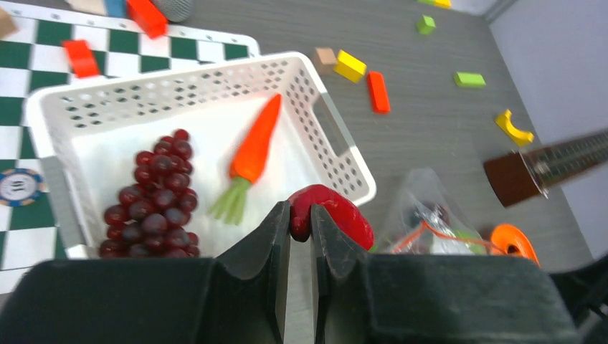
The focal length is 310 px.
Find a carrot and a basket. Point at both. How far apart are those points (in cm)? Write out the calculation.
Carrot: at (247, 164), depth ≈ 36.3 cm
Basket: at (100, 120), depth ≈ 33.2 cm
Gap in the image plane ≈ 16.2 cm
Depth gap = 36.3 − 33.2 = 3.1 cm
Distance = √(gap in the image plane² + depth gap²) = √(16.2² + 3.1²) = 16.5 cm
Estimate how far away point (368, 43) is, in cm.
58.8
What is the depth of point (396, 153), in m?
0.513
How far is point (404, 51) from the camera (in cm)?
62.2
